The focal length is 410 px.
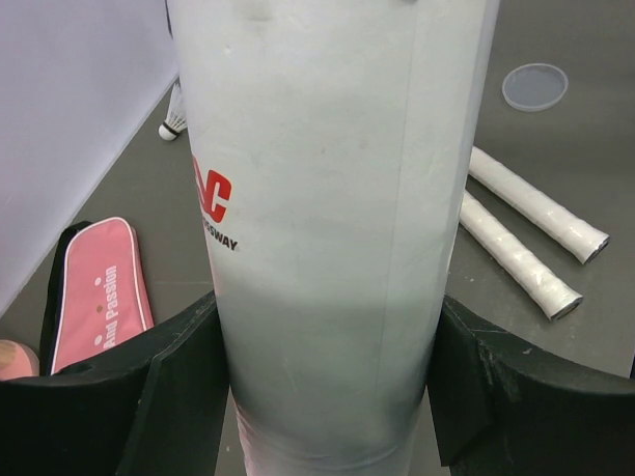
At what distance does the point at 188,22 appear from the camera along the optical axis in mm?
68

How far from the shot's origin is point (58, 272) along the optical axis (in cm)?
54.1

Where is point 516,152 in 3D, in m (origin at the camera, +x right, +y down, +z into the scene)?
(0.210, -0.090, 0.421)

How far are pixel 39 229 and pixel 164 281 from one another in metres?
0.270

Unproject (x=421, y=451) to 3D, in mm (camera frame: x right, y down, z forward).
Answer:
(86, 176, 329)

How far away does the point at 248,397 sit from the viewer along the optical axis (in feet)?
0.365

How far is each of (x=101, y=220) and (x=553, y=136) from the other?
59.8 centimetres

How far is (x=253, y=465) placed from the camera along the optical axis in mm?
130

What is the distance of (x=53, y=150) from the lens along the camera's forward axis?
607 mm

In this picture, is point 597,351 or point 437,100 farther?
point 597,351

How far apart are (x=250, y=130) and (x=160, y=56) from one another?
75.2cm

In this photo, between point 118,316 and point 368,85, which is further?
point 118,316

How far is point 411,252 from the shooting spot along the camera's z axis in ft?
0.266

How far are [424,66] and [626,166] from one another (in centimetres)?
42.0

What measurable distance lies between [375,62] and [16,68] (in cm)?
66.5

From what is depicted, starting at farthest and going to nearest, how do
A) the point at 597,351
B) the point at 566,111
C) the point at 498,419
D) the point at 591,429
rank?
the point at 566,111
the point at 597,351
the point at 498,419
the point at 591,429

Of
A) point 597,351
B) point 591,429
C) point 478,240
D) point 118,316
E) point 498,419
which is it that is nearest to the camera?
point 591,429

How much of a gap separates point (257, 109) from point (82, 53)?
685mm

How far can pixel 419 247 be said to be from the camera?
81mm

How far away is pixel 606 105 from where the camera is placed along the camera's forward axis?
1.348 feet

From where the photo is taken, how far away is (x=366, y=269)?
0.079m

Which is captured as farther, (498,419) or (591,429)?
(498,419)

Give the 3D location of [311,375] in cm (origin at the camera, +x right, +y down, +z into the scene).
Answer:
(-0.1, 3.2, 9.4)
